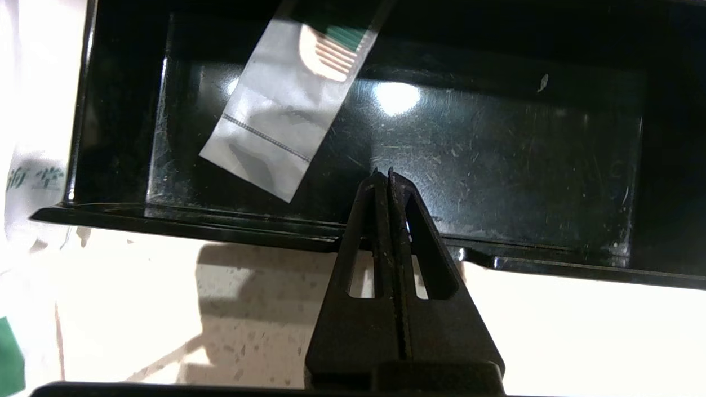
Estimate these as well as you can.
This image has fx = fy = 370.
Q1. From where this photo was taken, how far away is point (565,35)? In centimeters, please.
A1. 13.4 centimeters.

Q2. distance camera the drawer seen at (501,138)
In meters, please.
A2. 0.150 meters.

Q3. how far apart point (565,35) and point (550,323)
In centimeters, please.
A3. 12.0 centimeters.

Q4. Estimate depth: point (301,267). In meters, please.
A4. 0.157 meters.

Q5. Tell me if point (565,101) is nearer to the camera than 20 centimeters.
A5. Yes.

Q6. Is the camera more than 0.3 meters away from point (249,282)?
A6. No.

